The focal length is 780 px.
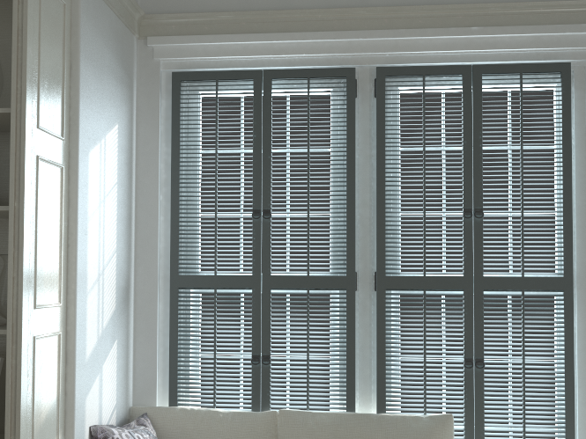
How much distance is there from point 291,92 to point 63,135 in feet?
3.92

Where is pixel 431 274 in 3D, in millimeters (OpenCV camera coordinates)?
(636, 256, 3618)

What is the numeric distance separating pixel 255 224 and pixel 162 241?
460 mm

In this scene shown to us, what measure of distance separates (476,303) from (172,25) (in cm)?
192

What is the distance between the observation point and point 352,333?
11.7ft

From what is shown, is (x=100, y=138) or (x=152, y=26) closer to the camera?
(x=100, y=138)

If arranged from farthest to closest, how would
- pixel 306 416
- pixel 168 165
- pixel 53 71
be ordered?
1. pixel 168 165
2. pixel 306 416
3. pixel 53 71

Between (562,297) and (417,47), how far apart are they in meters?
1.32

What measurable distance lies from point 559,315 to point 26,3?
259cm

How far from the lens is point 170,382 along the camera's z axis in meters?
3.59

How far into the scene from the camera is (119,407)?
134 inches

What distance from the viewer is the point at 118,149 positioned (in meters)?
3.42

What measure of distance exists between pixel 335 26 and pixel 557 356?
183 cm

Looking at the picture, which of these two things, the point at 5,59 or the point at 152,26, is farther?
the point at 152,26

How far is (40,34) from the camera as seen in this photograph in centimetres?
263

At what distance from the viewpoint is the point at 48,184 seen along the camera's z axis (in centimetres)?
271

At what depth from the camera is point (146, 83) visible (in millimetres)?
3731

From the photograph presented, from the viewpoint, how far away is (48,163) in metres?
2.70

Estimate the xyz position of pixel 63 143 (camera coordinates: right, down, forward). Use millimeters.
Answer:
(-842, -278, 2849)

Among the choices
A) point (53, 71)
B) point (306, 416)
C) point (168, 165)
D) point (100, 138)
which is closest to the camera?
point (53, 71)

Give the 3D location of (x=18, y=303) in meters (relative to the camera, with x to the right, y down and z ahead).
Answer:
(-0.88, 0.27, 2.47)

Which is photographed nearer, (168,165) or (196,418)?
(196,418)

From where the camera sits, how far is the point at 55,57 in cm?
279
